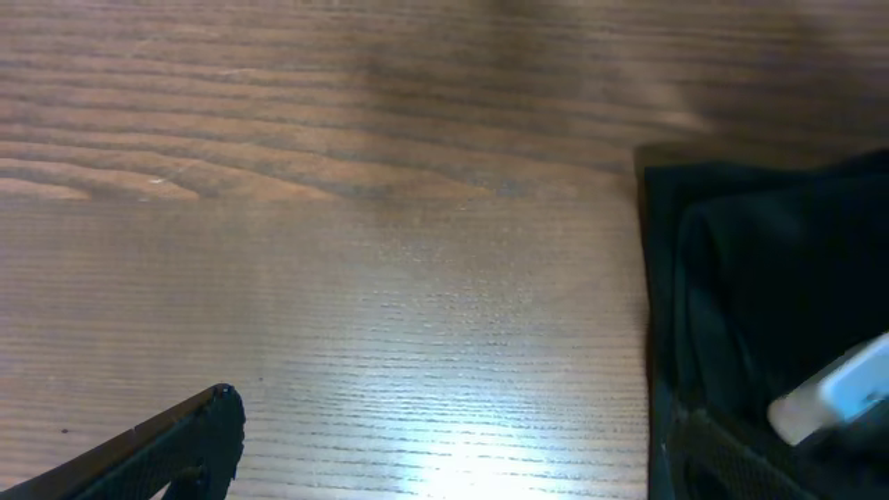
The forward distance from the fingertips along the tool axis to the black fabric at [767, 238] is 15cm.
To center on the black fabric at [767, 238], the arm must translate right.
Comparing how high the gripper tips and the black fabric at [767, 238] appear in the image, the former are lower.
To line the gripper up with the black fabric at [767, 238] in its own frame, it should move 17cm right and 3cm down.
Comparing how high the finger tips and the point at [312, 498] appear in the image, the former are higher.
